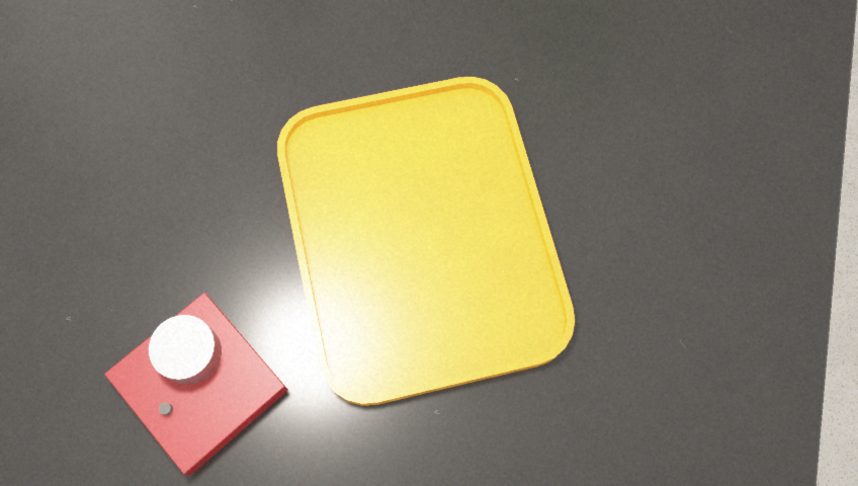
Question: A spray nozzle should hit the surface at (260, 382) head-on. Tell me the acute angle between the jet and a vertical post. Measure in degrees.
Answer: Around 0 degrees.

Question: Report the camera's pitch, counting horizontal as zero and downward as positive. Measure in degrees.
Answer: Around 71 degrees.

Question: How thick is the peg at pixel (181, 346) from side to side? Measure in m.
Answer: Around 0.041 metres.

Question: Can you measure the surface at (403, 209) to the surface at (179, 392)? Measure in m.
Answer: Around 0.198 metres.

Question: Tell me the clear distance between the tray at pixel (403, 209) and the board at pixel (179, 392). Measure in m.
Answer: Around 0.025 metres.

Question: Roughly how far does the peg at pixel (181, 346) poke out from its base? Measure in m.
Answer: Around 0.022 metres.

